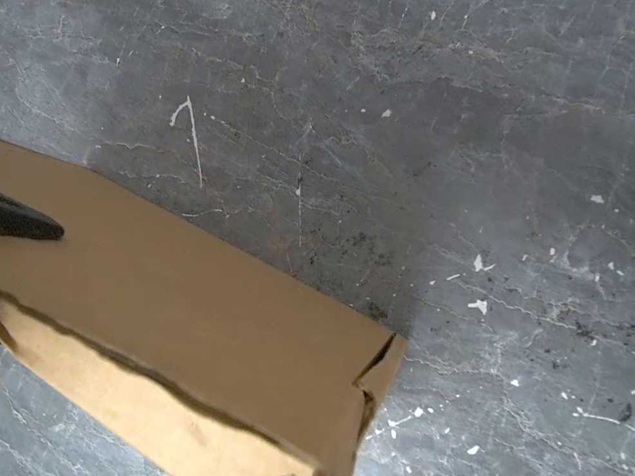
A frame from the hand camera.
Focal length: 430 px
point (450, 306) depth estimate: 27.1 centimetres
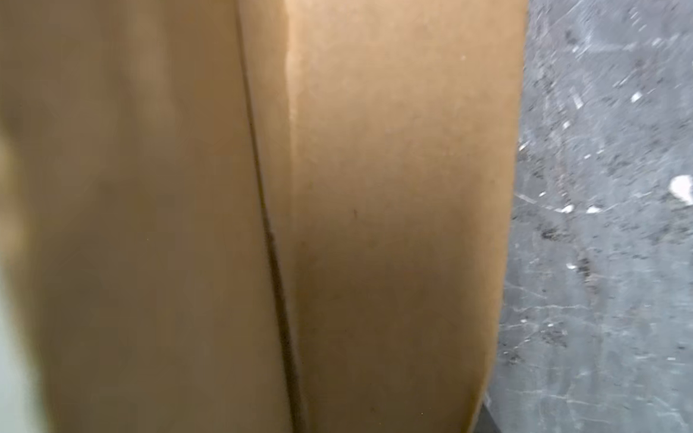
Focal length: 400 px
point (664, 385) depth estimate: 18.2 centimetres
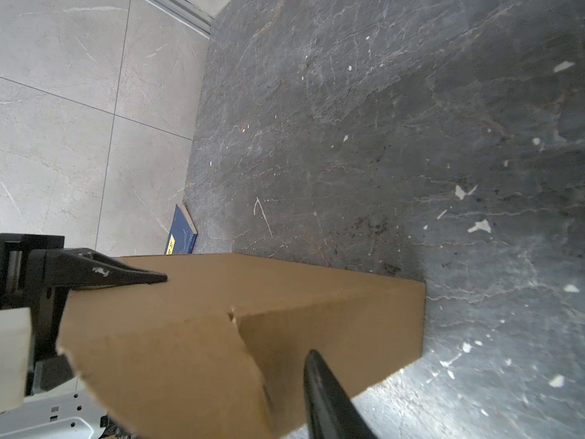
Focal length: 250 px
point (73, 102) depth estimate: 49.5 centimetres
